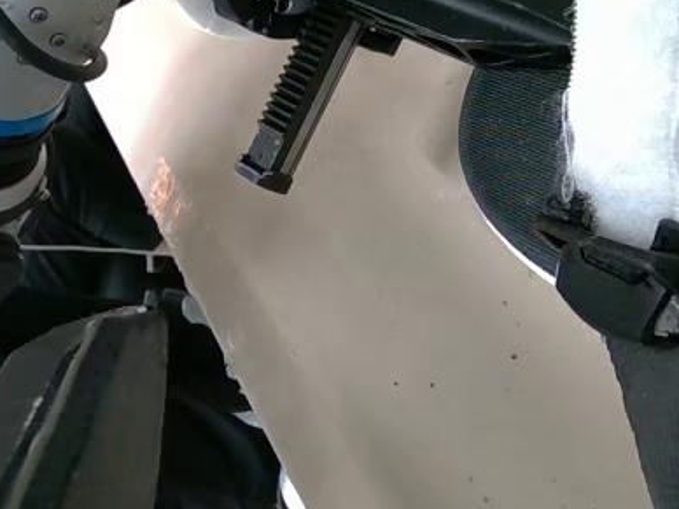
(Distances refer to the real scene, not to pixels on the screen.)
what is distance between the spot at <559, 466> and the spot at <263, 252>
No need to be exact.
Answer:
13 cm.
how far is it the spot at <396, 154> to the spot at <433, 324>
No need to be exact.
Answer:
5 cm.
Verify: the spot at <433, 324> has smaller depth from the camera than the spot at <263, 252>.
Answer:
Yes.
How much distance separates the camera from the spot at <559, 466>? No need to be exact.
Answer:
14 cm.
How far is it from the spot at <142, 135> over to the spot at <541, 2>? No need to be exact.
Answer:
25 cm.
